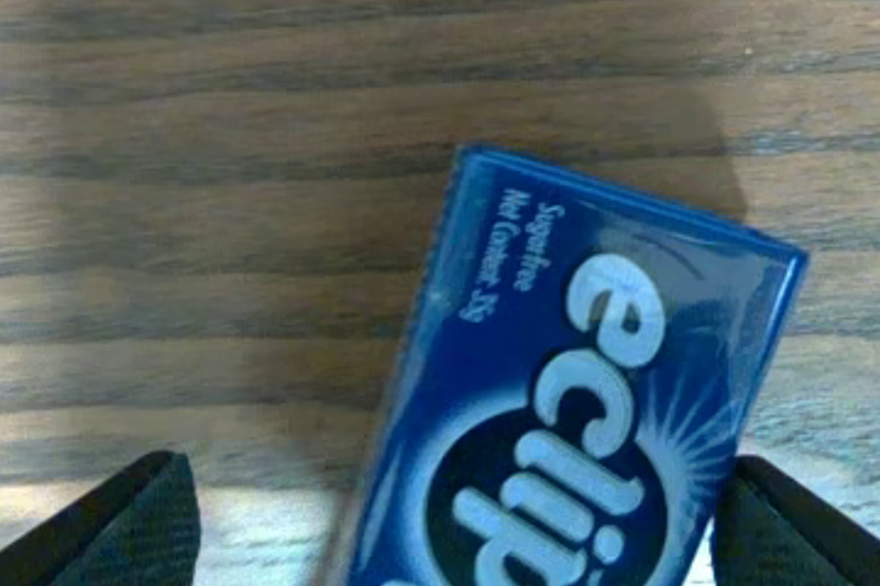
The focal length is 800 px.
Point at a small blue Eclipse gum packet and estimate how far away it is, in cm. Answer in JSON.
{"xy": [602, 303], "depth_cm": 8.2}
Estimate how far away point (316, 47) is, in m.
0.10
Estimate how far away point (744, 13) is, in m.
0.10
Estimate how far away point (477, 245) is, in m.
0.08
